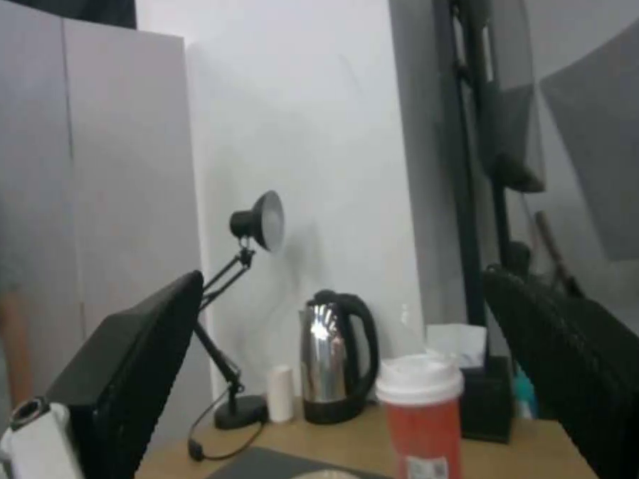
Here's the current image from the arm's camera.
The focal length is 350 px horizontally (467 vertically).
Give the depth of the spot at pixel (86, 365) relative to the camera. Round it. Approximately 8 centimetres.
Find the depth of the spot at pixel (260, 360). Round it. Approximately 116 centimetres.
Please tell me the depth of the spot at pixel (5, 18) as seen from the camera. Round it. Approximately 107 centimetres.
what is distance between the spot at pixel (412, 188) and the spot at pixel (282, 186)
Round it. Approximately 41 centimetres.
